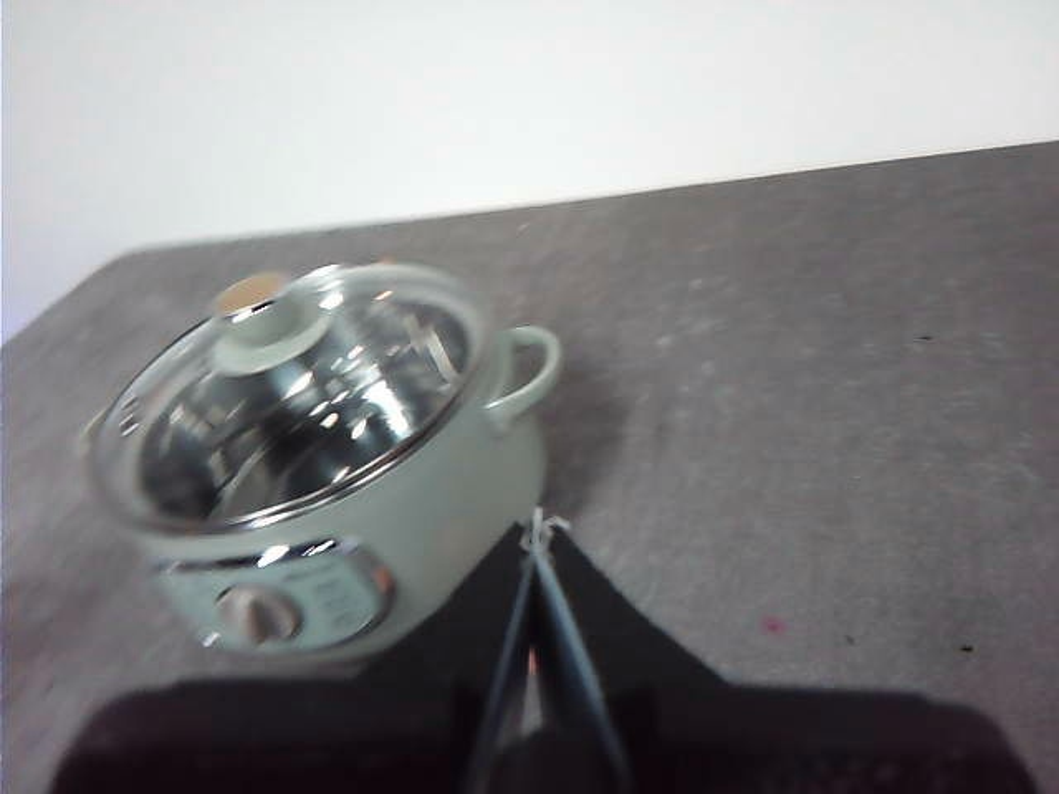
(1) Estimate the real-world distance between the pot at (321, 455) and the lid at (315, 379). Reply in plain English.
Solution: Roughly 5.6 cm in a straight line.
(2) I'd like the real length of the lid at (315, 379), please. Reply in plain English.
Solution: Around 21.9 cm long.
